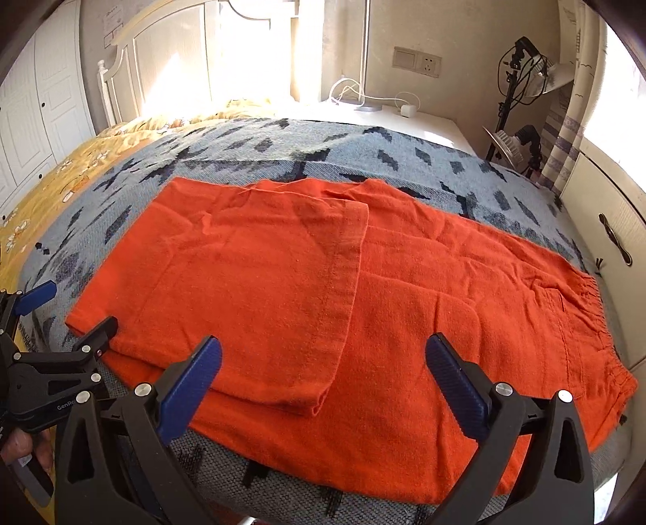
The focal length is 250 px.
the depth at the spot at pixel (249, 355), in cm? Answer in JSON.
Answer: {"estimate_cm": 14.6}
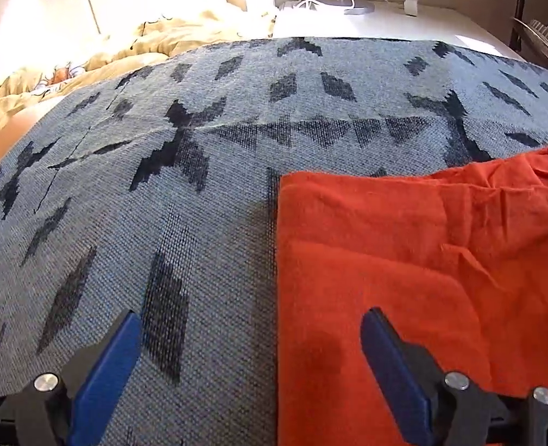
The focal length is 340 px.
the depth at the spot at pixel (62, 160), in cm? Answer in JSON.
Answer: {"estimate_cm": 30.5}
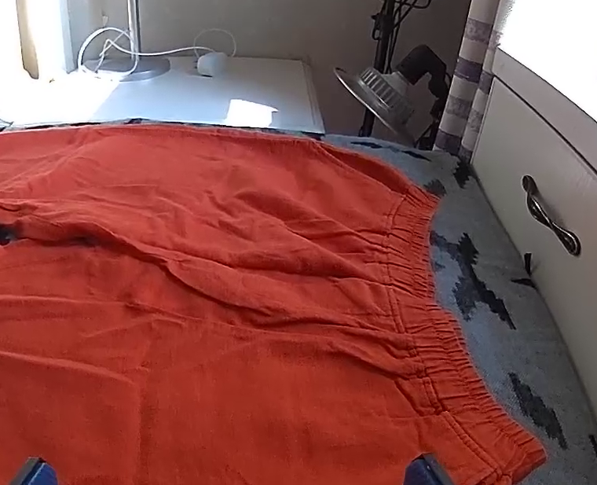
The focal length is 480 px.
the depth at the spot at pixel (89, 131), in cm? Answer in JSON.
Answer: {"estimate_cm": 59.0}
